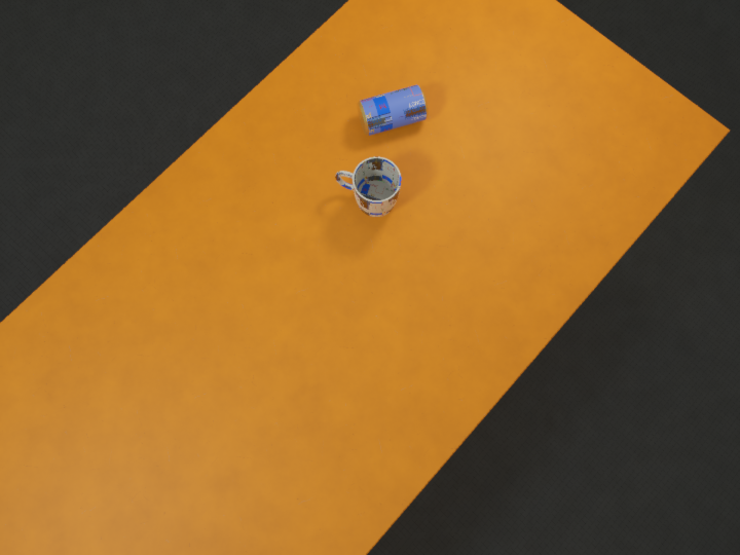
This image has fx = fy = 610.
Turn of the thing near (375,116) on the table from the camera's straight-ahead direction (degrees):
73
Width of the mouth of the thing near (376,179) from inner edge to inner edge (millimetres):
79
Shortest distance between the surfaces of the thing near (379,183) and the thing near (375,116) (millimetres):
77
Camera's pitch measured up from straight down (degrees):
14
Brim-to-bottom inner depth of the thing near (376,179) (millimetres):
86
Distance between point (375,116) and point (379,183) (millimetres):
121
